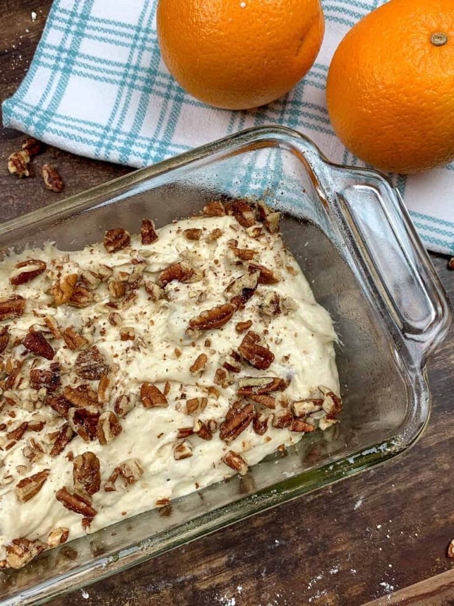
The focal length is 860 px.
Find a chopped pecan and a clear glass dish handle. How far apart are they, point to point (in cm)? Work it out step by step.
Chopped pecan: pixel (259, 385), depth: about 34.4 cm
Clear glass dish handle: pixel (390, 253), depth: about 35.1 cm
Offset across the image: about 7.5 cm
Depth offset = 35.1 - 34.4 = 0.7 cm
Distance = sqrt(offset across the image^2 + depth offset^2) = sqrt(7.5^2 + 0.7^2) = 7.5 cm
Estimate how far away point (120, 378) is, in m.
0.34
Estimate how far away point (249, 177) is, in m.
0.37
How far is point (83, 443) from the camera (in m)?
0.34
